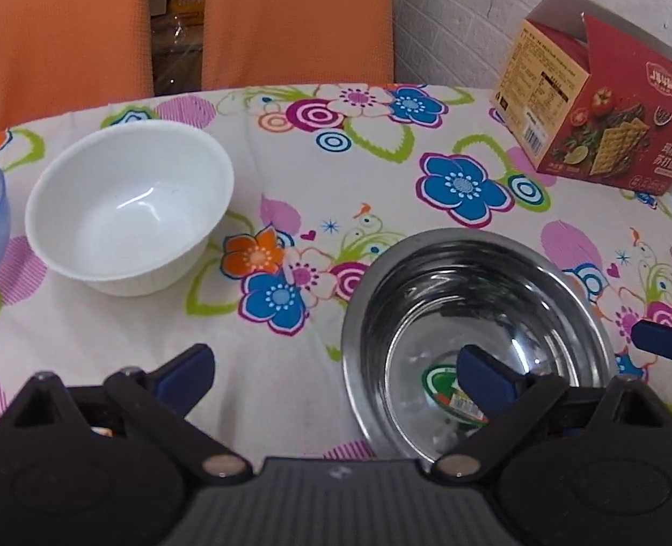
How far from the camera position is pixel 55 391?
0.078 m

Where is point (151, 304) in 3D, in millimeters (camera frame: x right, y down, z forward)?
(-97, 17, 195)

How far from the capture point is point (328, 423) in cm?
17.7

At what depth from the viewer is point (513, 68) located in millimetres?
338

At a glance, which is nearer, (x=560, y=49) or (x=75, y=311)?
(x=75, y=311)

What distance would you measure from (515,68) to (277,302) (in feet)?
1.080

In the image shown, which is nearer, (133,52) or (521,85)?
(521,85)

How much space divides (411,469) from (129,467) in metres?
0.048

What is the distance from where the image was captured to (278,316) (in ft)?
0.673

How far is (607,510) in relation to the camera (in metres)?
0.042

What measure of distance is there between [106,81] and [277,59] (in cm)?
32.0

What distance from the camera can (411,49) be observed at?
85.6 centimetres

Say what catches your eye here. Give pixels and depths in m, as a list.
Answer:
- red cracker box [605, 110]: 0.264 m
- steel bowl [439, 303]: 0.170 m
- white bowl [133, 206]: 0.227 m

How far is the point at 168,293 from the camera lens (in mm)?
200

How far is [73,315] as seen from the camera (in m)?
0.181

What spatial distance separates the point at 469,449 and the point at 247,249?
7.17 inches

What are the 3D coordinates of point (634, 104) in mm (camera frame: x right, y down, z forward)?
(264, -145, 256)
